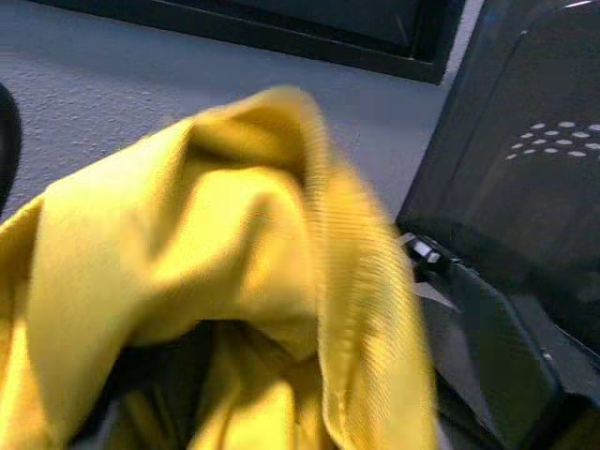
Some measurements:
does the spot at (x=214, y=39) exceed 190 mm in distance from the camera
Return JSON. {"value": true}
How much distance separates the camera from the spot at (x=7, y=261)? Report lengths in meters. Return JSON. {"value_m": 0.070}
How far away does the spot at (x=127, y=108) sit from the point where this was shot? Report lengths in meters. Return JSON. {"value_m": 0.401}
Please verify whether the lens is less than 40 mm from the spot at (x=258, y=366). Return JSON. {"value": false}
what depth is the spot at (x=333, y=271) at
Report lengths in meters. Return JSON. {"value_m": 0.072}
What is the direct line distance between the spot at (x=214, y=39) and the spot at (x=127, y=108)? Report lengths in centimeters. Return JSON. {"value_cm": 12.0}
